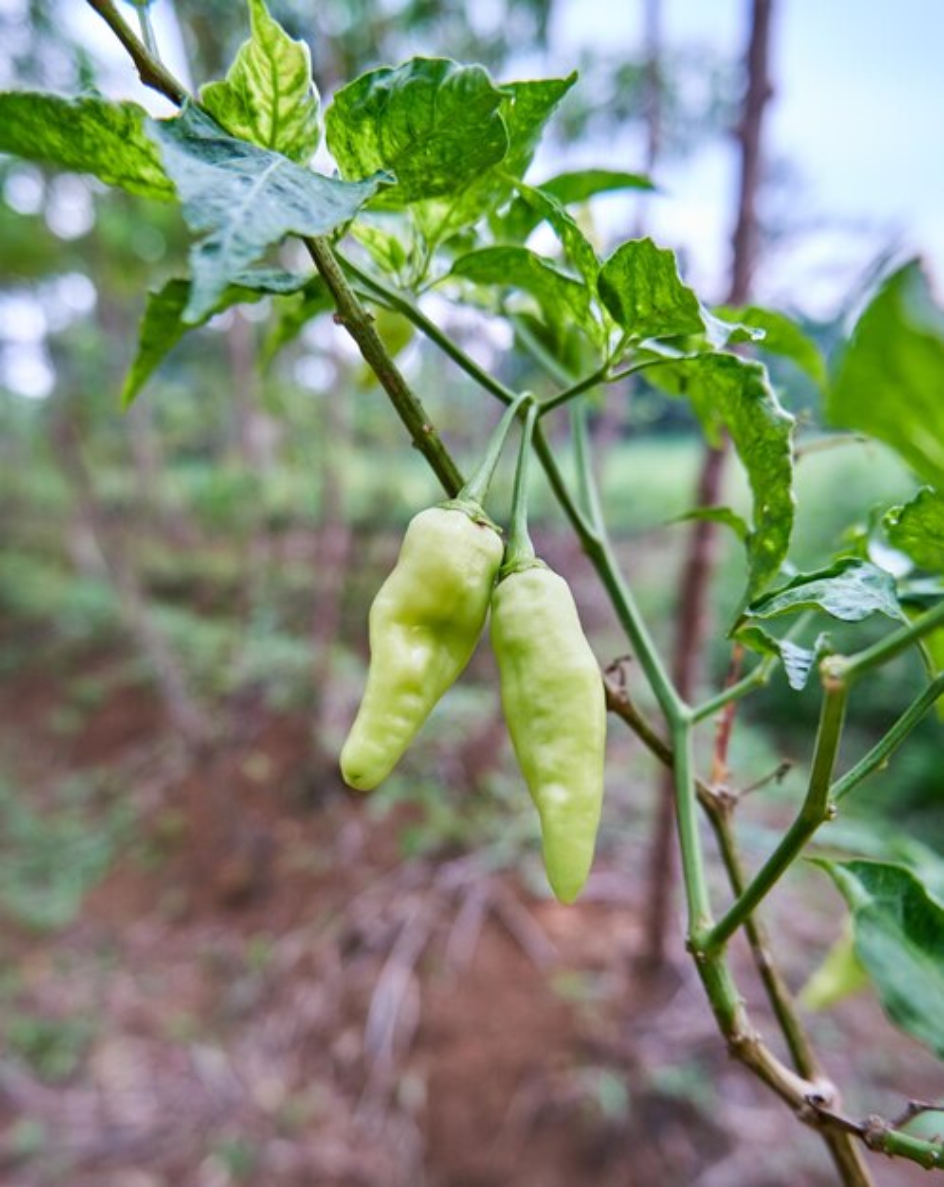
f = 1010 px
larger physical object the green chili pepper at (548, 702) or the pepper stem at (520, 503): the green chili pepper
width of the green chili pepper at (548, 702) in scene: 13 millimetres
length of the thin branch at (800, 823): 35 millimetres
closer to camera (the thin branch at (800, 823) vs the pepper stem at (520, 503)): the thin branch
